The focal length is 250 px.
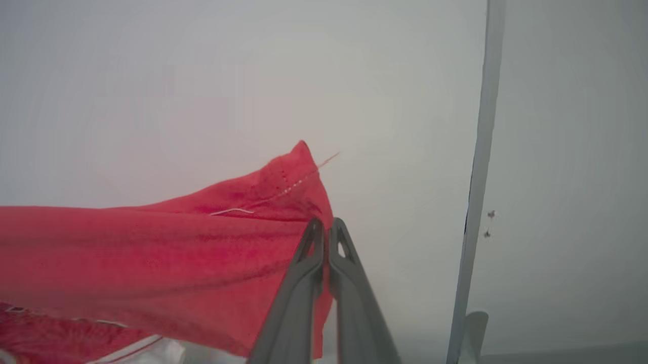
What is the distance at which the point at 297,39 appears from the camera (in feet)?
1.110

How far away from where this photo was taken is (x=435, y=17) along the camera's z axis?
326 mm

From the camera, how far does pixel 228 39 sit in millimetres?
346

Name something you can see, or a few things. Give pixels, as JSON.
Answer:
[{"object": "garment", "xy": [152, 252]}]

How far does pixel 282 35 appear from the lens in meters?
0.340

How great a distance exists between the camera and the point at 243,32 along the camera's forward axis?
344 millimetres

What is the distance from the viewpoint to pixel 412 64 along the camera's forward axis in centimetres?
34.1

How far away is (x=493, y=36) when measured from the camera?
33.4cm
